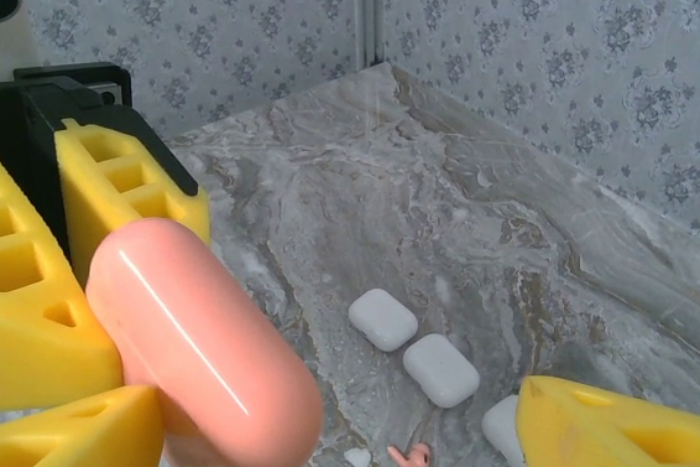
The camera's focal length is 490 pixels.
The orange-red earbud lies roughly 29 cm from the fingertips.
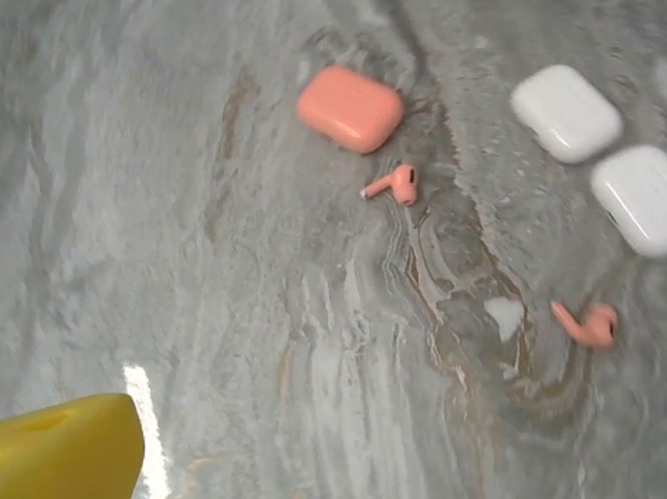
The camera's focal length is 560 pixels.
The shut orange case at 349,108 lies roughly 24 cm from the fingertips.
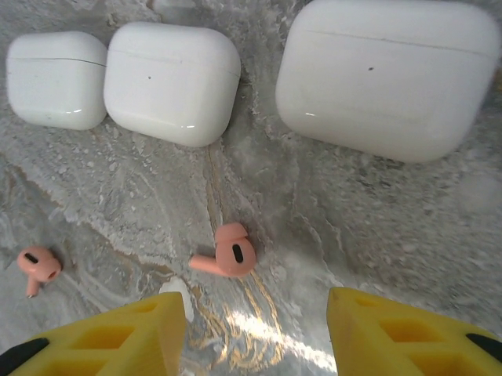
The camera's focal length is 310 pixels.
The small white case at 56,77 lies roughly 13 cm from the fingertips.
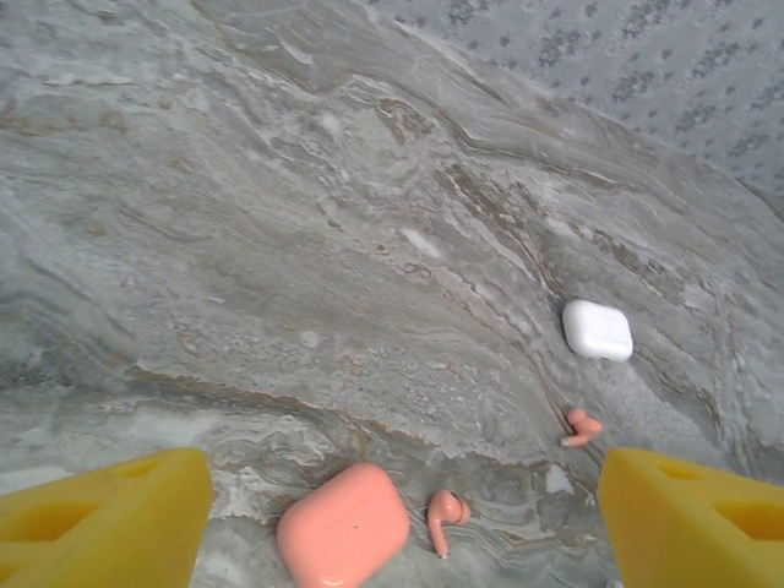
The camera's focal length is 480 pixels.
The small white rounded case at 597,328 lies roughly 30 cm from the fingertips.
